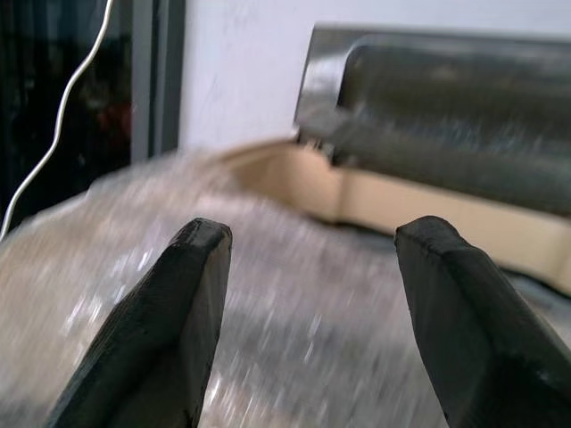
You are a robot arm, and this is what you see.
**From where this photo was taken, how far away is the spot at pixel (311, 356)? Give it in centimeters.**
Roughly 13.5 centimeters from the viewpoint.

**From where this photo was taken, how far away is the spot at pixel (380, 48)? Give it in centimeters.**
Roughly 43.5 centimeters from the viewpoint.

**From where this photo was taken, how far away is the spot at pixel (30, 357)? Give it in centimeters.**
Roughly 17.5 centimeters from the viewpoint.

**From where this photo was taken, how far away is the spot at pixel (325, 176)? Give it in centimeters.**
Roughly 48.5 centimeters from the viewpoint.

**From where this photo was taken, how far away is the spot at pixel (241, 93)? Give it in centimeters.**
Roughly 72.4 centimeters from the viewpoint.

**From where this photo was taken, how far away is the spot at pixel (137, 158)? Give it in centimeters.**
Roughly 79.7 centimeters from the viewpoint.

